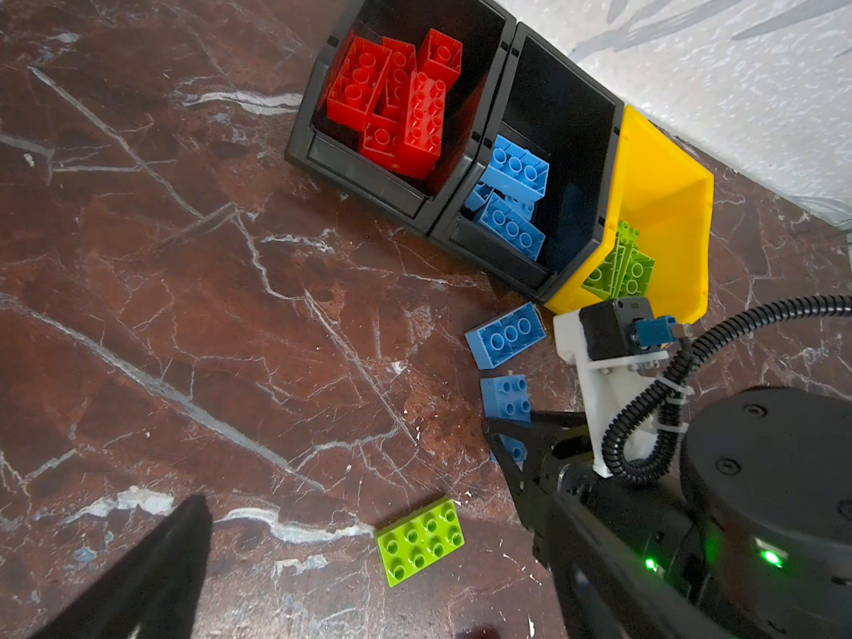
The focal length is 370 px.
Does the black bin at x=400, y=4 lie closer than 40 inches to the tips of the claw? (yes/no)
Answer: Yes
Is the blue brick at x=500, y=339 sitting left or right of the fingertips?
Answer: The answer is right.
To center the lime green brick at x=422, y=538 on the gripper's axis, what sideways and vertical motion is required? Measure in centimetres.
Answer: Shift 3.2 centimetres to the right and 17.4 centimetres down.
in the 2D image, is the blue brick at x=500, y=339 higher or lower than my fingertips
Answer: The blue brick at x=500, y=339 is higher in the 2D image.
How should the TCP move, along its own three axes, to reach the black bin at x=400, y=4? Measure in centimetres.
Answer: The hand-frame displacement from the fingertips to the black bin at x=400, y=4 is 2.0 centimetres to the right, 15.8 centimetres up and 33.0 centimetres forward.
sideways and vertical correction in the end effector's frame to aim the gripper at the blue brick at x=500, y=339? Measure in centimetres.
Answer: Aligning the claw with the blue brick at x=500, y=339 in the end effector's frame takes 10.2 centimetres to the right and 7.7 centimetres down.
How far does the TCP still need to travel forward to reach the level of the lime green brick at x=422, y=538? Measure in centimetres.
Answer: About 10.6 centimetres, forward only.
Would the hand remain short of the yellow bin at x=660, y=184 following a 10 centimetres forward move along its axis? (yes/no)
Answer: Yes
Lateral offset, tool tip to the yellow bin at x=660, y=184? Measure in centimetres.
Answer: 28.8 centimetres to the right, approximately.
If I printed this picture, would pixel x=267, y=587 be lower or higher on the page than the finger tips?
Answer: In the picture, pixel x=267, y=587 appears lower than the finger tips.
